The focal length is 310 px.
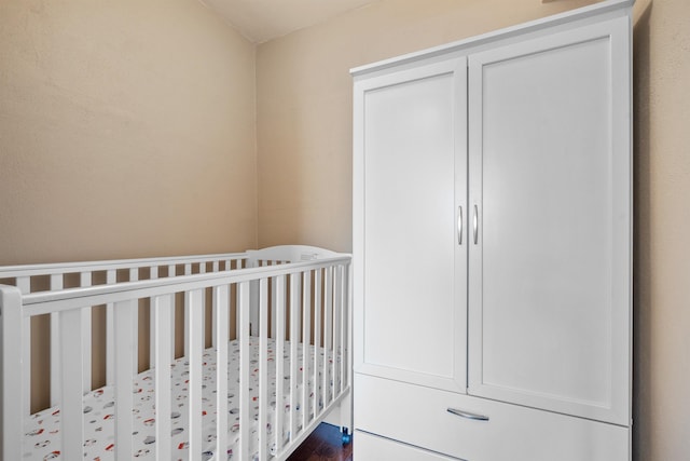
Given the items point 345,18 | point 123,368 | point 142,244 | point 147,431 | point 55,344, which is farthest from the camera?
point 345,18

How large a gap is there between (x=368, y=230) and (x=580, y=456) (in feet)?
3.60

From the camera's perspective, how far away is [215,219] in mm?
2047

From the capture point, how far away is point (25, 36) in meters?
1.24

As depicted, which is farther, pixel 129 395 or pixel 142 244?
pixel 142 244

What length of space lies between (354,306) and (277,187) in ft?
3.80

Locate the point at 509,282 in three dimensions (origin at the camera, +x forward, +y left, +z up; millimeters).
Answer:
(1164, -611, -192)

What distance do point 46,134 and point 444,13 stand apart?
201 centimetres

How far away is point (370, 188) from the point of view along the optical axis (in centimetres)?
144

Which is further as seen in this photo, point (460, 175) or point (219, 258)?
point (219, 258)

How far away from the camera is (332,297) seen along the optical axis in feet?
5.43

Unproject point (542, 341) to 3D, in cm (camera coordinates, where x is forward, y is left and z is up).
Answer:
(111, -70, -39)

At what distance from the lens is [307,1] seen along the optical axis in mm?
1926

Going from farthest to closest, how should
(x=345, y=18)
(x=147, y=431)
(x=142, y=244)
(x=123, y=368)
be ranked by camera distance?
(x=345, y=18)
(x=142, y=244)
(x=147, y=431)
(x=123, y=368)

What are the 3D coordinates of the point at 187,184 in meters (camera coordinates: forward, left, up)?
(1.88, 0.95, 0.28)

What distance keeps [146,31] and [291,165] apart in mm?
1055

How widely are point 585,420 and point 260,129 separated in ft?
7.83

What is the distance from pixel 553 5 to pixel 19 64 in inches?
91.4

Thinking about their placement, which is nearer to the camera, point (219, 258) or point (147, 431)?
point (147, 431)

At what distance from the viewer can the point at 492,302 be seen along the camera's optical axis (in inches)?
46.8

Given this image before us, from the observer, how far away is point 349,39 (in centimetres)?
201

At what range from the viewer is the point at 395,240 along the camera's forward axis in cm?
138

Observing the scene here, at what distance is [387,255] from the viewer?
1396 mm
